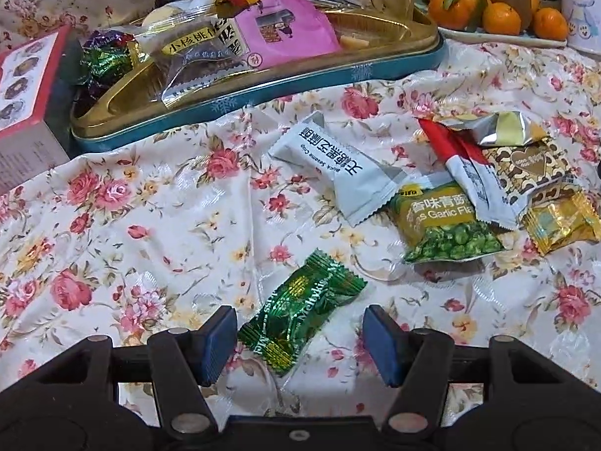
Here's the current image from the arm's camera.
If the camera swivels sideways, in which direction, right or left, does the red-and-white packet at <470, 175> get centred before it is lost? right
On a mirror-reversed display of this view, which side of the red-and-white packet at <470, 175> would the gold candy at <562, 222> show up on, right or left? left
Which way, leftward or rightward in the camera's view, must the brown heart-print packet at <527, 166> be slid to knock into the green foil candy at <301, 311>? leftward
